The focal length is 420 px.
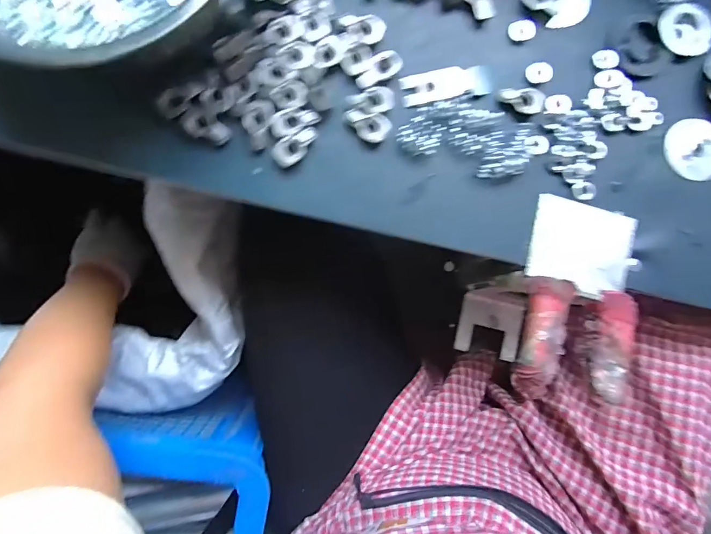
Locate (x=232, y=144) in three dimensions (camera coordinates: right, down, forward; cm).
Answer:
(-8.0, -8.1, 28.4)

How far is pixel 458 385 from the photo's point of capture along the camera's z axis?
1.434 ft

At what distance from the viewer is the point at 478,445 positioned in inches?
15.96

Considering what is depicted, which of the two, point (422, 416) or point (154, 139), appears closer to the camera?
point (154, 139)

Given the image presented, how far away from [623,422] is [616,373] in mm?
141

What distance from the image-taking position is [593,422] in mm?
388

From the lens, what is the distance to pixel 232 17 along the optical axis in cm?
27.0

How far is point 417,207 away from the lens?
298 millimetres

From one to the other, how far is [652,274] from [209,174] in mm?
328

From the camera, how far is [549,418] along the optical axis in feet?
1.359

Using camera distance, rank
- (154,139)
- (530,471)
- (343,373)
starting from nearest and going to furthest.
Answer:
(154,139), (530,471), (343,373)

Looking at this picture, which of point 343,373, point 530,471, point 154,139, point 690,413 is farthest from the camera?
point 343,373

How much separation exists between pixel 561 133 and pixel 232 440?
41.4cm

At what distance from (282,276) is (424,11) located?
0.282m

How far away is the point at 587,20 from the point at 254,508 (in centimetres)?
46.9

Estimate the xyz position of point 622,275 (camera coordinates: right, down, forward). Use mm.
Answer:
(195, 7, 299)

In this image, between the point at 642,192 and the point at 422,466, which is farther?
the point at 422,466

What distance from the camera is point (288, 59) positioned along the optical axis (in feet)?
0.933

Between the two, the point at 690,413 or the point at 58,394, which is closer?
the point at 58,394

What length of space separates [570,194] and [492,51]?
11.8 centimetres

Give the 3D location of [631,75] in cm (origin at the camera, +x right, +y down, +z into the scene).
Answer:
(20.7, -14.3, 30.6)

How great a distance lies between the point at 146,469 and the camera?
35.1cm

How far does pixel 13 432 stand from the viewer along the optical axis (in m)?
0.271
